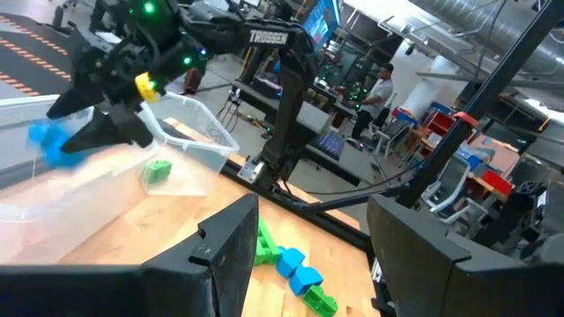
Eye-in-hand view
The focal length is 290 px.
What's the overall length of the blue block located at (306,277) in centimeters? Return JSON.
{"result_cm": 6.4}
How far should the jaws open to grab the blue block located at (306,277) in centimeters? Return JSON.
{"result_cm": 4.1}
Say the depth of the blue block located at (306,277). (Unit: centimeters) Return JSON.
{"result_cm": 56.9}
